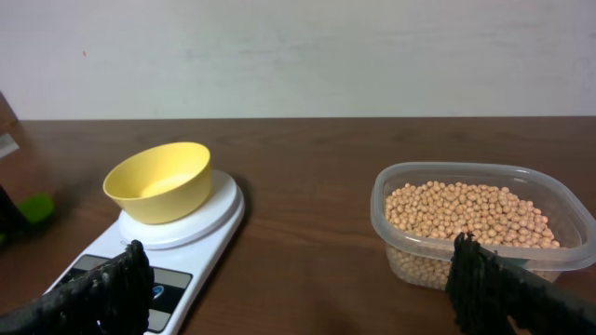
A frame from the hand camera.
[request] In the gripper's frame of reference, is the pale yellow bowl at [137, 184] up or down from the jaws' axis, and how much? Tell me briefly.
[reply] Move 10.2 centimeters down.
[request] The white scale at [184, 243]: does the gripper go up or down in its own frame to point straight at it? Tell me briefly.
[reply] Move down.
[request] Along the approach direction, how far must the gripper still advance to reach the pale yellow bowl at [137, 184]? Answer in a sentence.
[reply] The fingertips would come level with the pale yellow bowl at [137, 184] after a forward move of 25.1 centimeters.
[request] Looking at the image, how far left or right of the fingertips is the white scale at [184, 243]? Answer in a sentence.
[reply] Seen from the wrist camera, the white scale at [184, 243] is offset from the fingertips by 11.4 centimeters left.
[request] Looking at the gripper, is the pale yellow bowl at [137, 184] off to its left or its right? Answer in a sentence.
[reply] To reach the pale yellow bowl at [137, 184], the hand has to go left.
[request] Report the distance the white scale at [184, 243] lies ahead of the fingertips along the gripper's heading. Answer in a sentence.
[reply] Counting only the direction the gripper points, the white scale at [184, 243] is ahead of the jaw tips by 17.5 centimeters.
